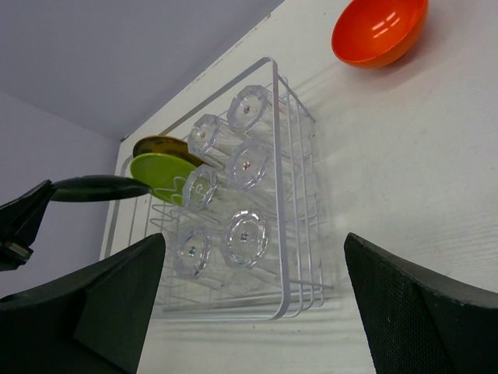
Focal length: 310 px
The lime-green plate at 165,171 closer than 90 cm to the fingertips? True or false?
True.
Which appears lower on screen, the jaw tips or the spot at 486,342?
The spot at 486,342.
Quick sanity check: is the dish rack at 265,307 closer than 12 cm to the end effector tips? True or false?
False.
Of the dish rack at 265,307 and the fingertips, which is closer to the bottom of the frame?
The dish rack at 265,307.
